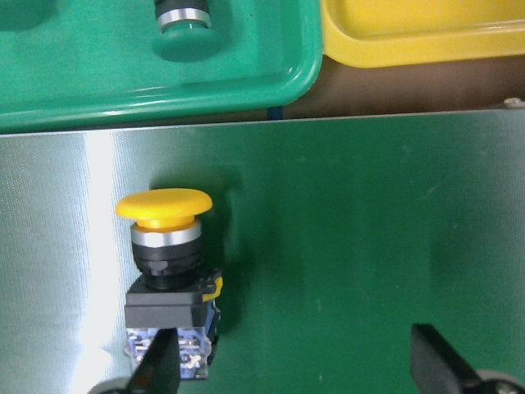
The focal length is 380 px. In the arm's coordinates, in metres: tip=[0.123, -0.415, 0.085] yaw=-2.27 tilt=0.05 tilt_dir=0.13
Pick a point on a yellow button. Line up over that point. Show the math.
Yellow button: at (161, 209)
Where the gripper would land: (291, 313)
Offset right in the picture ≈ -0.053 m
Offset up in the picture ≈ 0.055 m
Picture right, in the arm's axes = (cos(yaw), sin(yaw)) = (cos(-2.27), sin(-2.27)) = (-0.644, -0.765)
Picture up, in the arm's axes = (-sin(yaw), cos(yaw)) = (0.765, -0.644)
Move = offset right · picture right + offset up · picture up = -0.053 · (-0.644, -0.765) + 0.055 · (0.765, -0.644) = (0.076, 0.005) m
Target = tip + move = (0.123, -0.415) + (0.076, 0.005) = (0.199, -0.410) m
Distance to move = √(0.076² + 0.005²) = 0.076 m
Lined up already (within 0.02 m)? 0.076 ≥ 0.02, so no
